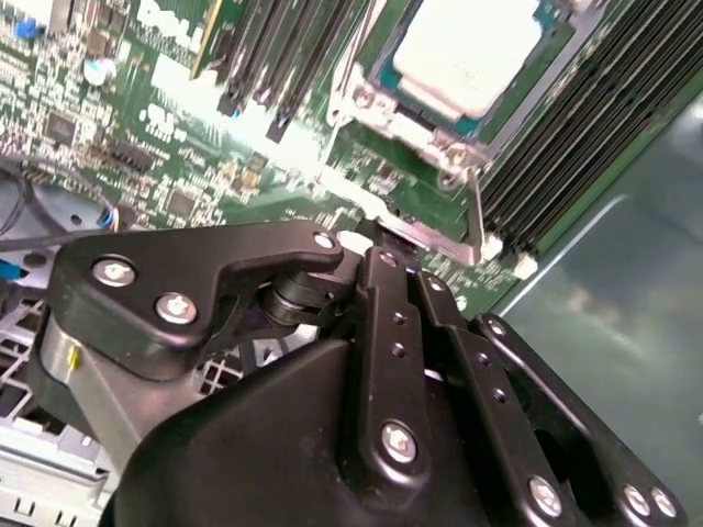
Prompt: Find the thin silvery metal cpu cover. Give the pixel, then the depth in inches.
Response: (x=416, y=130), 6.9 inches

Prompt: From this vantage point, how far off is the spot at pixel (x=259, y=170)? Give it in inches. Leave out the unit.
Response: 7.7

Prompt: Where along the depth axis is the spot at pixel (x=222, y=158), counting from the camera? Give it in inches. Leave out the unit.
Response: 7.6

